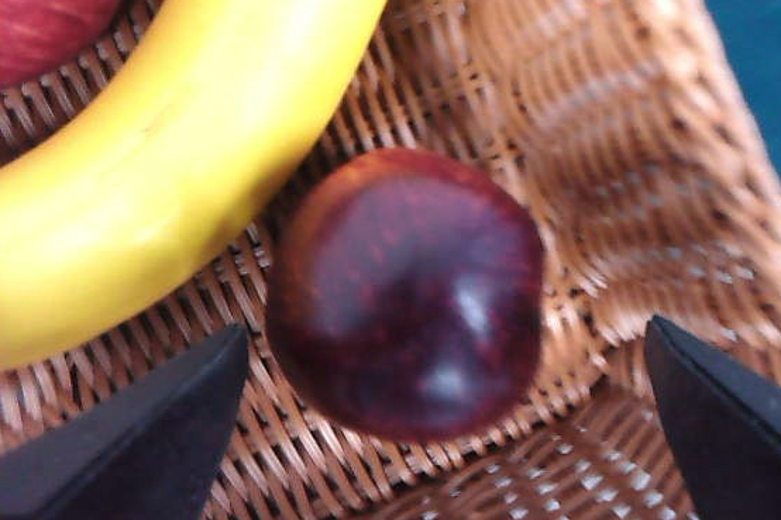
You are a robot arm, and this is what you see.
My fingers vs the plum at (408, 291): how far apart, left to right?
0.8 centimetres left
Tell me how far into the scene the plum at (408, 291) sits, measured from the camera.
Roughly 11.4 centimetres
